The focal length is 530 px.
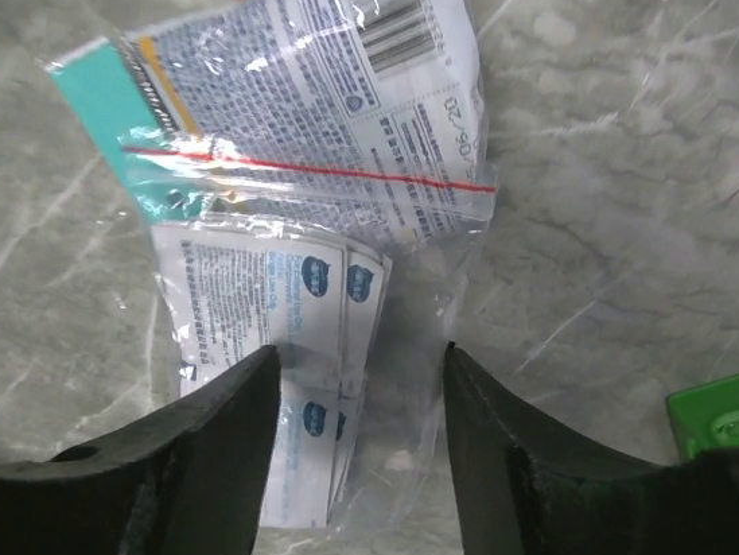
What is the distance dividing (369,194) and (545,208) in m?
0.049

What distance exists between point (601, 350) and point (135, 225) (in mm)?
141

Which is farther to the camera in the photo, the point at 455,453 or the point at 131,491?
the point at 455,453

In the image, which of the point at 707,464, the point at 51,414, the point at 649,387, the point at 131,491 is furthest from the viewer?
the point at 51,414

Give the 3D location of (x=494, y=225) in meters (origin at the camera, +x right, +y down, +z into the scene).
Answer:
(0.034, -0.014, 0.144)

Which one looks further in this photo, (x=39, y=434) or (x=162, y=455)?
(x=39, y=434)

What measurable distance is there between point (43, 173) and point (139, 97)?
0.048m

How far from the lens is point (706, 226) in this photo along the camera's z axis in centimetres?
13.9

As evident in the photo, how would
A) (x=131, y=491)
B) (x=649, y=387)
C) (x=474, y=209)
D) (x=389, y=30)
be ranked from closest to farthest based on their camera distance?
1. (x=131, y=491)
2. (x=389, y=30)
3. (x=474, y=209)
4. (x=649, y=387)

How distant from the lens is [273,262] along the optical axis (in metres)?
0.135

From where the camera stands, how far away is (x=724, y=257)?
14.2 cm

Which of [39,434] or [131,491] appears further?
[39,434]

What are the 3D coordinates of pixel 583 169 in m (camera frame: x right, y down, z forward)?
(0.056, -0.028, 0.137)

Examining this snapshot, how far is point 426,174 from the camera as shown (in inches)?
4.92

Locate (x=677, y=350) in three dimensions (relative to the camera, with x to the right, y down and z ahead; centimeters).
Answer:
(9.1, 2.2, 15.2)

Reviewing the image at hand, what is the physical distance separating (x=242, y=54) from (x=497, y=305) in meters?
0.093

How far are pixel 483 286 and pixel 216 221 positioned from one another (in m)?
0.075

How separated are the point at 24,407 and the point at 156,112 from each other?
12.1 centimetres

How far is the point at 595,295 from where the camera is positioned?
0.149m

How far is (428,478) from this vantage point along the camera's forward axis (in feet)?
0.576

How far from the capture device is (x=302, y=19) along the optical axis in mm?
112

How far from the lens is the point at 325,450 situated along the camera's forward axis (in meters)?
0.163

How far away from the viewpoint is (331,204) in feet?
0.431
